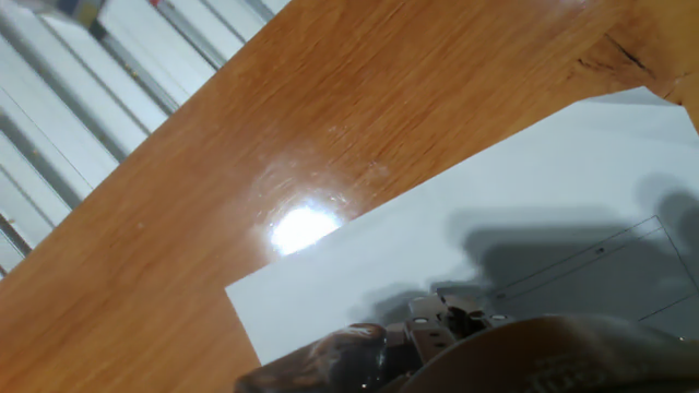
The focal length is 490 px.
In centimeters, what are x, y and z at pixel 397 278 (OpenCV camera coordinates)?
(2.6, 5.0, 31.4)

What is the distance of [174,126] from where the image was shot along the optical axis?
0.331 metres

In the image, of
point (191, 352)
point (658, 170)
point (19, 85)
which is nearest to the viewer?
point (658, 170)

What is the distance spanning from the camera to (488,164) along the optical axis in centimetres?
31.1

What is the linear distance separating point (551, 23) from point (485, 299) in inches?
7.18

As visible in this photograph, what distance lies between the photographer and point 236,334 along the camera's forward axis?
31.9cm

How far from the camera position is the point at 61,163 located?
0.336 metres

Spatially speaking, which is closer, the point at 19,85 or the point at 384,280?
the point at 384,280

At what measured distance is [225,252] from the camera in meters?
0.323

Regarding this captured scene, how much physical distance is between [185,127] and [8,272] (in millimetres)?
155

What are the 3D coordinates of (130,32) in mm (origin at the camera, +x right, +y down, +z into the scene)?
(-155, -115, 340)

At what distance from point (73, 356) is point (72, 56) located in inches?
7.95

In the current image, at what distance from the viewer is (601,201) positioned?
0.989ft

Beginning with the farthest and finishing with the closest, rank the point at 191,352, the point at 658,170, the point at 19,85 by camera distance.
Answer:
the point at 19,85 → the point at 191,352 → the point at 658,170

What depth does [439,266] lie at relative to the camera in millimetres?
313

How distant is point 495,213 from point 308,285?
0.127 m

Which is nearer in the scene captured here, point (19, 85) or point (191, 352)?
point (191, 352)

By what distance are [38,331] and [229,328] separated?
128mm

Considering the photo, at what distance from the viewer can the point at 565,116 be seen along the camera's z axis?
0.305 metres

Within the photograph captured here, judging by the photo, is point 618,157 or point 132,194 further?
point 132,194

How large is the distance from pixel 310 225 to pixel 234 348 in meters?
0.093

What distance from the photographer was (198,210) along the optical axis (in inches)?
12.83

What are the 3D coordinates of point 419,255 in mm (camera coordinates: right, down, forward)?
(40, 36, 314)
